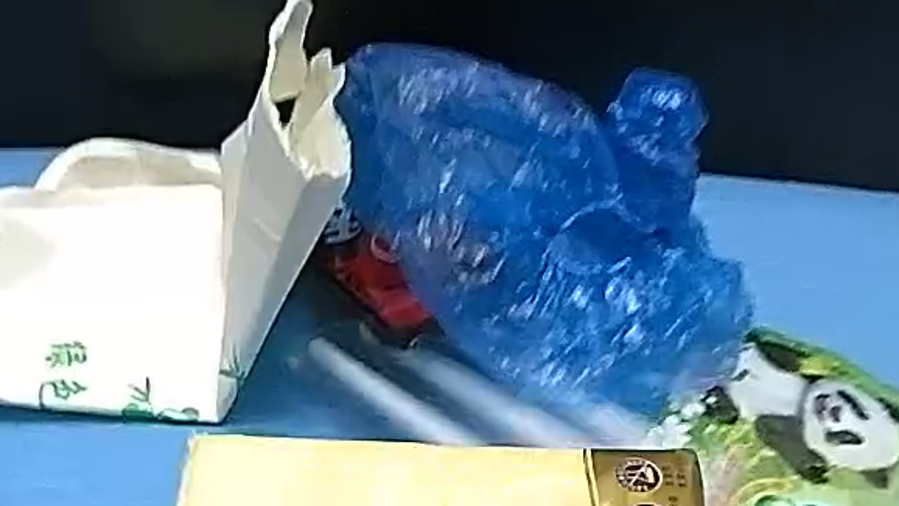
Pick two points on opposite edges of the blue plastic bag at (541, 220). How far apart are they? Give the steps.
Actual span ≈ 6.6 cm
Endpoints: (524, 392), (556, 87)
Apparent span = √((556 - 524)² + (392 - 87)²) = 307 px
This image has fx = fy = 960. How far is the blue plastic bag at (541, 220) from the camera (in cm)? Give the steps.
Depth = focal length · actual span / apparent span = 960 · 6.6 / 307 = 20.6 cm
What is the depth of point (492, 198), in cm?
19.1
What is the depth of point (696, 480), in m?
0.128
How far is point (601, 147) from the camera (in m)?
0.203
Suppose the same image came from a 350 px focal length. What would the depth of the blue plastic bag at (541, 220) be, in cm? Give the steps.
Depth = focal length · actual span / apparent span = 350 · 6.6 / 307 = 7.5 cm
